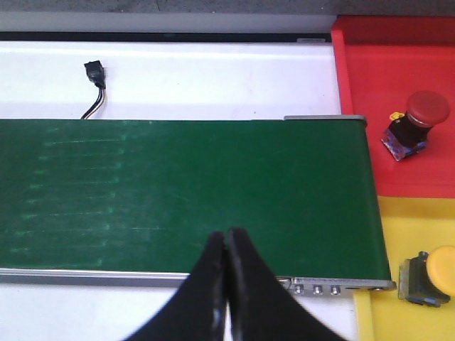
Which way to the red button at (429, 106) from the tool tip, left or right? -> Pretty sure it's right.
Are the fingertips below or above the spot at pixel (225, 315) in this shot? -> The fingertips appear above the spot at pixel (225, 315) in the shot.
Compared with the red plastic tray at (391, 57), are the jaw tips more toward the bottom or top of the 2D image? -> The jaw tips are nearer the bottom of the 2D image than the red plastic tray at (391, 57).
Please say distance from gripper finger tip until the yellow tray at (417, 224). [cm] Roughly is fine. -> 31 cm in a straight line.
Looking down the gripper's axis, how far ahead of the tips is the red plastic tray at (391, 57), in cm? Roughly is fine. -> That'd be 38 cm.
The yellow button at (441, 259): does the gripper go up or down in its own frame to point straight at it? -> You'd move down.
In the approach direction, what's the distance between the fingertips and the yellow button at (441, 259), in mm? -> 129 mm or so.
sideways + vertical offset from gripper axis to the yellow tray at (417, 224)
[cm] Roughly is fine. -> The gripper should go 19 cm right and 11 cm down.
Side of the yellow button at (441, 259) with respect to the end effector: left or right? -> I'd say right.
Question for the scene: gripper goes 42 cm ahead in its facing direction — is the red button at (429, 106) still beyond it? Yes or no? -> No.
